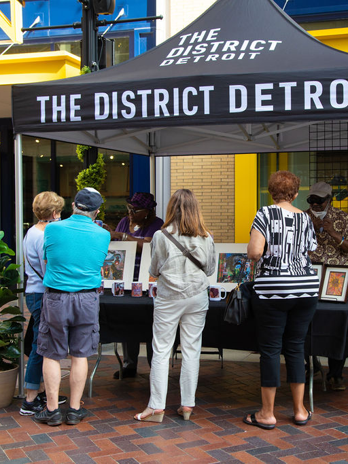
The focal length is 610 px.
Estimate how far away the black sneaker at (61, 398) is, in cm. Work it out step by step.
Edges: (36, 397), (66, 403)
Actual span across the line of sight ≈ 25.0 cm
Apparent span = √((66 - 36)² + (403 - 397)²) = 31 px
Depth = focal length × actual span / apparent span = 610 × 25.0 / 31 = 491.9 cm
